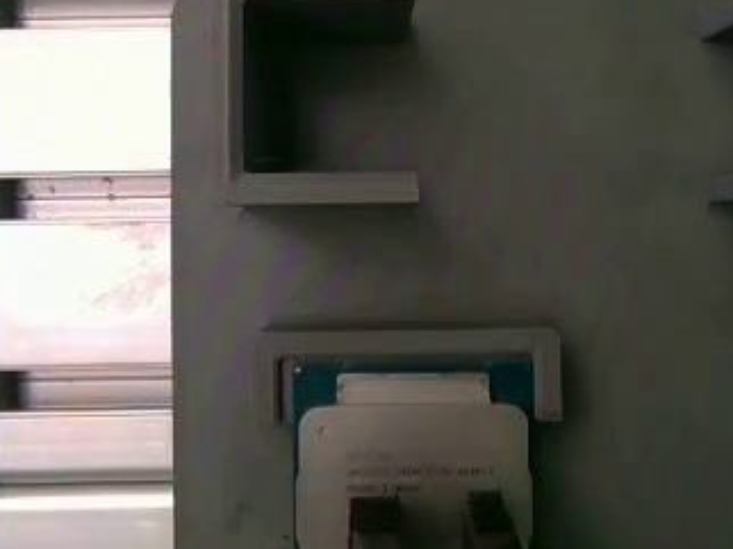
[request] Can you tell how far point 593,502 is from the camera (mm)? A rough figure will do. Tell me briefly.
[reply] 188 mm, roughly.
[request] What distance is there between point 513,288 and the cpu at 406,449 (mm)? A rough figure will do. Tell me briefly.
[reply] Just about 43 mm.
[request] the depth at the cpu at 406,449 (mm)? A rough figure will do. Tell me briefly.
[reply] It's about 161 mm away.
[request] How far does point 513,288 lie from the point of view of this shot (mm)? A rough figure will do. Tell me briefly.
[reply] It's 185 mm away.
[request] Determine whether point 33,295 is positioned farther from the camera than point 308,463. True or false?
[reply] true
[request] What's the range from the camera to point 538,308 (mm)? A rough figure will do. Tell me briefly.
[reply] Roughly 185 mm.
[request] How far is point 697,199 from me, looking through this camera (mm)? A rough figure will do. Tell me briefly.
[reply] Somewhere near 183 mm.
[request] Work out how far point 624,292 is from the camera's viewpoint. (Unit: mm) A rough figure will do. Tell me briefly.
[reply] Maybe 185 mm.
